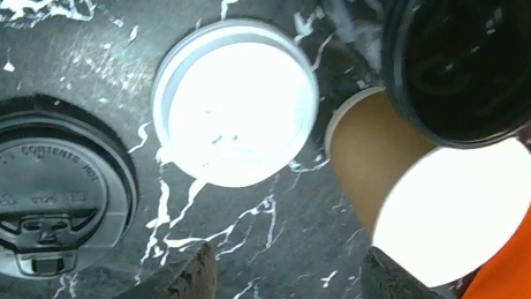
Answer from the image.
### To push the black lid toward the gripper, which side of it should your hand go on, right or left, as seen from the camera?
left

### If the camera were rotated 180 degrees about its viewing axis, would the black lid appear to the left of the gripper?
no

